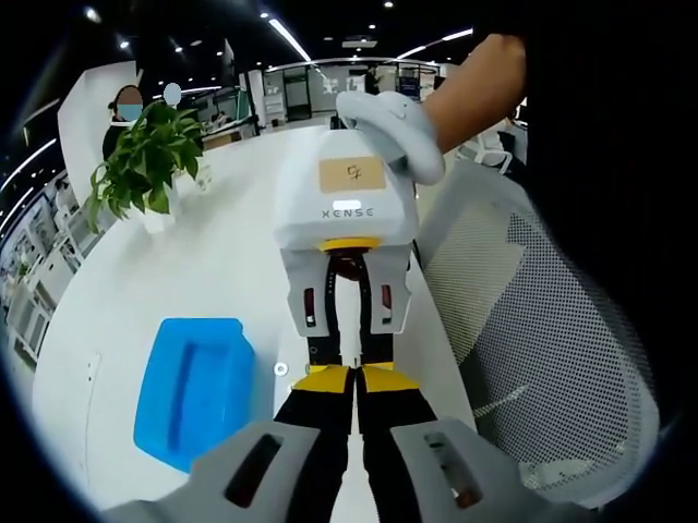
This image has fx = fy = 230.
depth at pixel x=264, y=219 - 0.46 m
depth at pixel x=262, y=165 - 0.77 m
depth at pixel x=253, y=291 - 0.31 m
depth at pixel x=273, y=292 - 0.31 m
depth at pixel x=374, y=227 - 0.09 m
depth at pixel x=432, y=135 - 0.09 m
